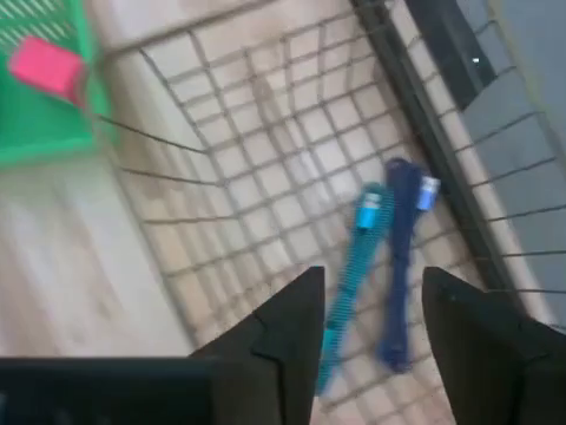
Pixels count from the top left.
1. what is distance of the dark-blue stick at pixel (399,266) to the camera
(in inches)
12.3
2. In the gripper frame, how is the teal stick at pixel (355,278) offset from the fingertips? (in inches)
right by 0.1, down by 3.8, forward by 6.8
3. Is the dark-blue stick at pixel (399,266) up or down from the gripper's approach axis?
down
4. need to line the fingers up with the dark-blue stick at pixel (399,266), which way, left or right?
right
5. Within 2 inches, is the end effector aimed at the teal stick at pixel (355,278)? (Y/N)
N.
